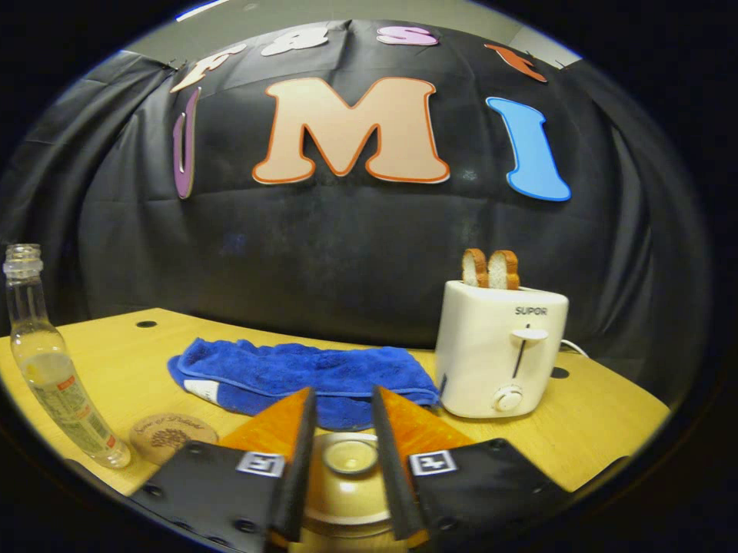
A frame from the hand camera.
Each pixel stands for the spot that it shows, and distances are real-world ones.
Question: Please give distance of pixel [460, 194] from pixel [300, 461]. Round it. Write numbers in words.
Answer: nineteen inches

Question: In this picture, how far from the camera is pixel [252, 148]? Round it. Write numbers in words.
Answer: nineteen inches

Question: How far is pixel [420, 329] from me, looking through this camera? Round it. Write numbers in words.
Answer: nineteen inches

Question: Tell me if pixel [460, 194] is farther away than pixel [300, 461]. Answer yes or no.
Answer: yes

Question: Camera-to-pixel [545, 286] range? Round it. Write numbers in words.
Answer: sixteen inches

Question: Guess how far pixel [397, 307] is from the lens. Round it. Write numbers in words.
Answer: nineteen inches

